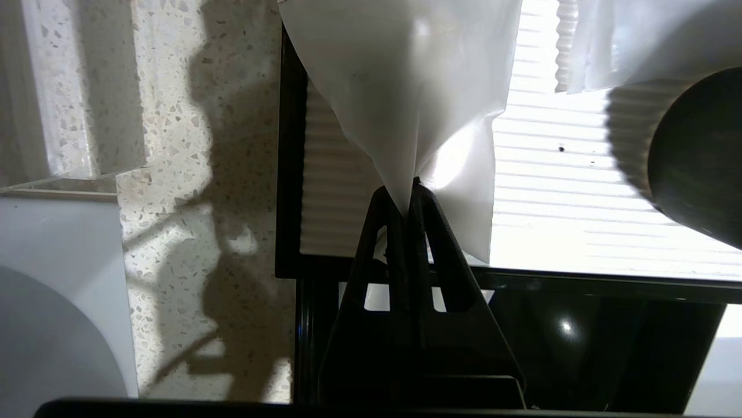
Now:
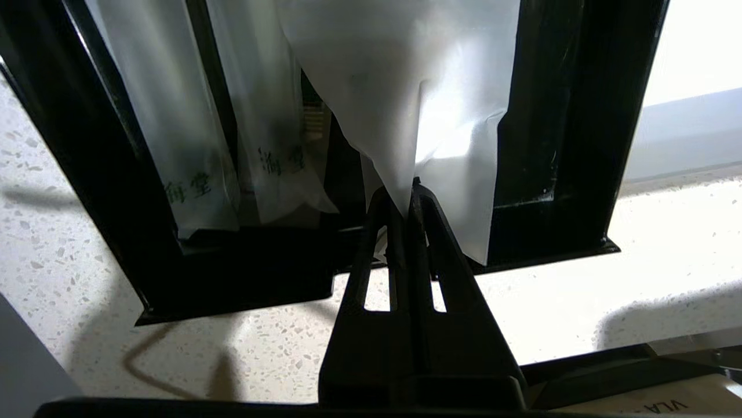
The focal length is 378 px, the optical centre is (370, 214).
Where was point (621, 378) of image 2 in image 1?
out of view
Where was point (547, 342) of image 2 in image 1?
out of view
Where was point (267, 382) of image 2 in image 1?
out of view
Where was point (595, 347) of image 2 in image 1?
out of view
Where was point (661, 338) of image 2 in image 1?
out of view
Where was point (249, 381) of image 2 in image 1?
out of view
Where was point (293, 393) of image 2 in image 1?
out of view
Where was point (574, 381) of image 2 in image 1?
out of view
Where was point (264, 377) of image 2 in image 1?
out of view
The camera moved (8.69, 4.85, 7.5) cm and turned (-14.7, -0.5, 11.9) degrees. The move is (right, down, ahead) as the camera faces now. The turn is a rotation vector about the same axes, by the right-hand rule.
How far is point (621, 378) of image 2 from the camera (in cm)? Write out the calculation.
In image 1: out of view, so can't triangulate
Depth ≈ 38.9 cm
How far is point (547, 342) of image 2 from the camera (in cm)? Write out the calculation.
In image 1: out of view, so can't triangulate
Depth ≈ 26.2 cm
